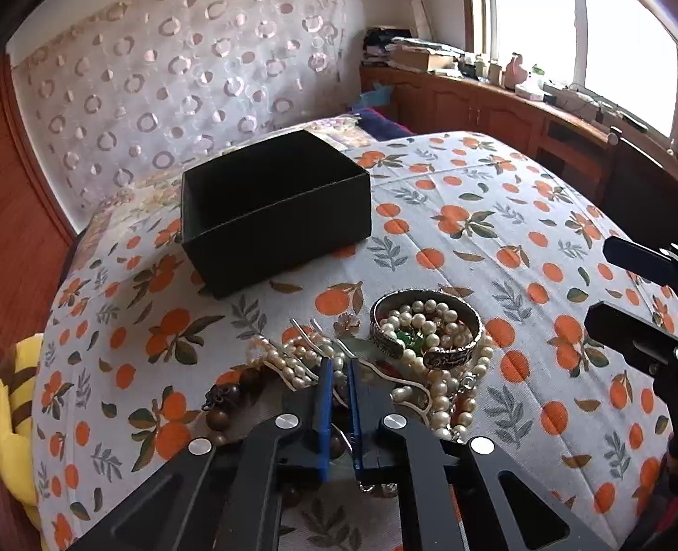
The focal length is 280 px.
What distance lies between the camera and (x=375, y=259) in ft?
0.667

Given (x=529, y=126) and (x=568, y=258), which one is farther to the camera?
(x=529, y=126)

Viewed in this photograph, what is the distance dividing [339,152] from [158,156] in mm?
2011

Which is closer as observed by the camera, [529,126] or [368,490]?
[368,490]

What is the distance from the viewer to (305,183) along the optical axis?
275 millimetres

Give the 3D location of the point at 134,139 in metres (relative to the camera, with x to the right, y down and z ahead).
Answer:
(-1.393, -0.973, 1.378)

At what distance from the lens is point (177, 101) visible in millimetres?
1386

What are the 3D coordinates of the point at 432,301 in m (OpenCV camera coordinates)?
(0.055, 0.015, 0.159)

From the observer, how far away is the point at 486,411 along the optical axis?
4.81 inches

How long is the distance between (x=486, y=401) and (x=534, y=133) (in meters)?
1.346

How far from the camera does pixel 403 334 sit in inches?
5.67

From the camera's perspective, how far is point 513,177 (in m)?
0.283

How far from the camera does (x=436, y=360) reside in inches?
4.76

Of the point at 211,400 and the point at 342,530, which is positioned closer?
the point at 342,530

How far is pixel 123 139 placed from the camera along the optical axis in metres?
1.333

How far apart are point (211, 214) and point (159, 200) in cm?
92.6

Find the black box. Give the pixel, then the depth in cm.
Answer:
(272, 206), 16.0 cm

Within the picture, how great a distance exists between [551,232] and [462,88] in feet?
4.689
